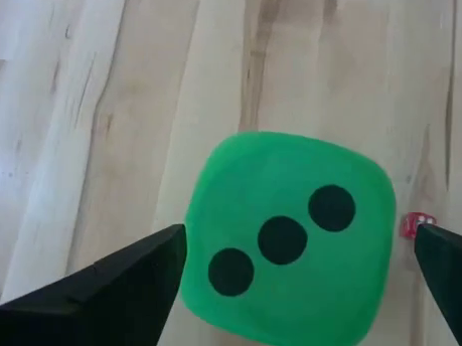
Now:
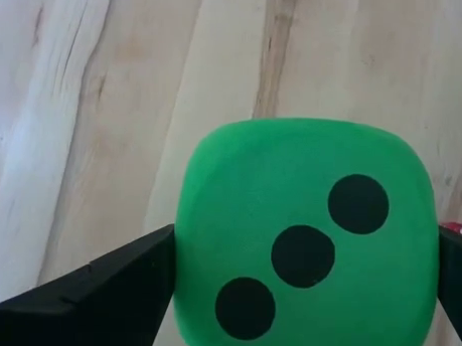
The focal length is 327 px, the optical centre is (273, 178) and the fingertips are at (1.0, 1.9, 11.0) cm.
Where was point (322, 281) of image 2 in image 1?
[295, 261]
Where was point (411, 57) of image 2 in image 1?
[368, 79]
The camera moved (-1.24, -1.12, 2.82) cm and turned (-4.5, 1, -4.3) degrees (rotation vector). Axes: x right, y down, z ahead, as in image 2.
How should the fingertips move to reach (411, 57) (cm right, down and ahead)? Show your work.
Match in image 1: (368, 79)
Lens distortion: small
With the camera's turn undone = (368, 79) rotated by (4.5, -1, 4.3) degrees = (373, 58)
Shift in x = 373 - 411 = -38 px
Pixels from centre = 373 - 273 = 100 px
Depth = (focal length * move right - pixels from centre * move ahead) / shift = (327 * (-1.24) - 100 * 2.82) / (-38) = (-405.48 - 282) / (-38) = -687.48 / (-38) = 18.1 cm
Right of the camera = (x - centre x) * depth / focal length = (411 - 273) * 18.1 / 327 = 7.6 cm
Down from the camera = (y - centre y) * depth / focal length = (57 - 178) * 18.1 / 327 = -6.7 cm
Offset = (right, down, depth) - fingertips = (7.6, -6.7, 18.1) - (1.0, 1.9, 11.0) = (6.6, -8.6, 7.1) cm
Between the fingers? no
